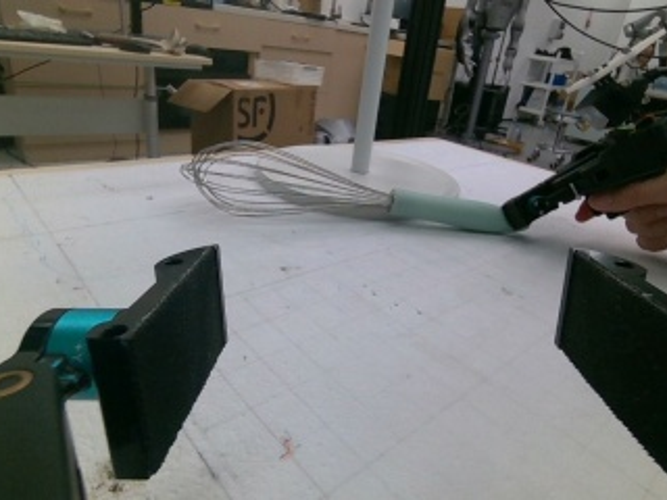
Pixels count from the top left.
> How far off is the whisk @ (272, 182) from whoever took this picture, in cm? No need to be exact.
I'd estimate 42 centimeters.
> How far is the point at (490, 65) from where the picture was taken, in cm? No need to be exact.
It's roughly 351 centimeters from the lens.
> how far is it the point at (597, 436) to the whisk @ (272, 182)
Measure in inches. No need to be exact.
Roughly 12 inches in a straight line.
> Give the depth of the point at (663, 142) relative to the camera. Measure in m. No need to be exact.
That's 0.32 meters.
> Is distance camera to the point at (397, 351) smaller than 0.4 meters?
yes
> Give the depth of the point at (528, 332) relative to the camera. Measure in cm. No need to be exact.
26 centimeters from the camera.
